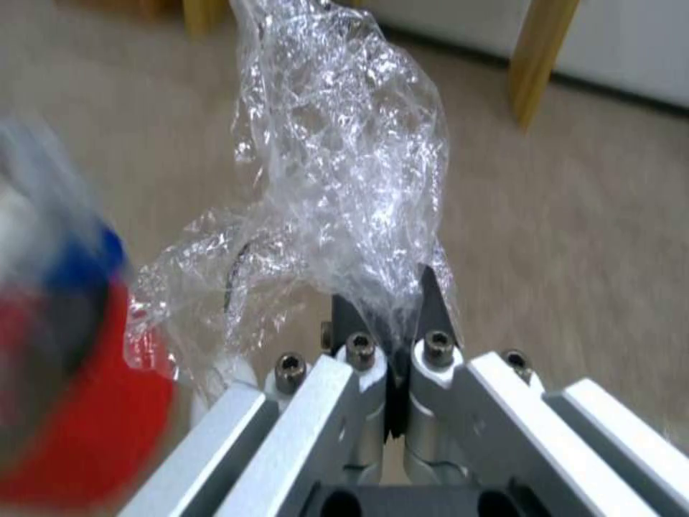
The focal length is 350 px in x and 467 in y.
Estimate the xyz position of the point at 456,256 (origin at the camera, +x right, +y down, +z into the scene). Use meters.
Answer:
(0.292, -0.011, 0.922)

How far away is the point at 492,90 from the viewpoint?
1.555m

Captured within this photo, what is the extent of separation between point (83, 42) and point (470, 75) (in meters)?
1.593

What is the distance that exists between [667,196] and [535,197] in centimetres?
54.3

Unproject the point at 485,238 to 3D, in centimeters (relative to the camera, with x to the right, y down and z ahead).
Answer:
(39.2, -5.1, 98.1)

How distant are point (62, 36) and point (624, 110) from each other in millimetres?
2402

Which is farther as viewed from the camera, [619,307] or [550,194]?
[550,194]

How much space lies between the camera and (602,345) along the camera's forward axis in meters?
0.821

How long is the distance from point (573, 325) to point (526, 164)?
0.547 meters

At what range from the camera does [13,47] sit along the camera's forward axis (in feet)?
3.971

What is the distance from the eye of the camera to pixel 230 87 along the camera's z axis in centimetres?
125.6

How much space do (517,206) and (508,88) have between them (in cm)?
71.2

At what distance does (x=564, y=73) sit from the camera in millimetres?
1652

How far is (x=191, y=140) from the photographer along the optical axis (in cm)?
105.3

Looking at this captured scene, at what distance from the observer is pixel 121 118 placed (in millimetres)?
1069

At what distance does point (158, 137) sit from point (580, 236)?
4.211 feet

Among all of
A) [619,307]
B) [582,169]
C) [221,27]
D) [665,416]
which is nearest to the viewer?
[665,416]

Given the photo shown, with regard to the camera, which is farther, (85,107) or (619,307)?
(85,107)

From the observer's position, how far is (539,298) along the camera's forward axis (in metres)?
0.881

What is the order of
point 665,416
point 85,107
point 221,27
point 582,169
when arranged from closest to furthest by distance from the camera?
point 665,416 → point 85,107 → point 582,169 → point 221,27

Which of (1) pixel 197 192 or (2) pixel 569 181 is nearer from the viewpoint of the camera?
(1) pixel 197 192

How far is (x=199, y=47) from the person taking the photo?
55.44 inches

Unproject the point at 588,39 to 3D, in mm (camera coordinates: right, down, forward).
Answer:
(1089, -753, 1557)
